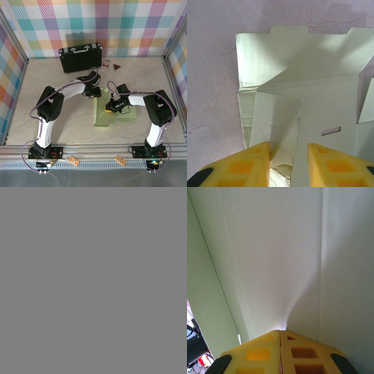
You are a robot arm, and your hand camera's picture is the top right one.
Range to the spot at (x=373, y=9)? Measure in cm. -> 11.7 cm.
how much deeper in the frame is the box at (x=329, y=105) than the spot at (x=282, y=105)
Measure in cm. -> 3.3 cm.
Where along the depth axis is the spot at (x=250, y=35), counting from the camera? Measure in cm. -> 9.2 cm.
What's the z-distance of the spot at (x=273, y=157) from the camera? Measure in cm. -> 9.2 cm.
